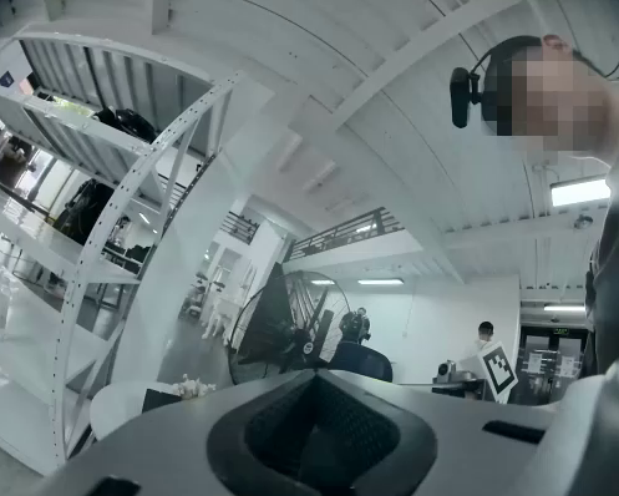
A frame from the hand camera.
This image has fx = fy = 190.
Input: Report the depth value at the point at (307, 122). Give it in metres. No need to be exact.
Output: 1.5
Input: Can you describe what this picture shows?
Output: It is a wide-angle view of a large white indoor workspace with metal shelving on the left, a black fan in the middle, and a person wearing a head-mounted device at the upper right.
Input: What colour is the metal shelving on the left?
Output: White
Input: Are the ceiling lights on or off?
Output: They are on
Input: Need depth of the spot seen at (162, 398) from the camera. Give it in metres. No need to be exact.
Output: 0.4
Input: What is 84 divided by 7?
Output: 12
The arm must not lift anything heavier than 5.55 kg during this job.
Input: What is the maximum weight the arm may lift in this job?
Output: The arm may lift at most 5.55 kg.
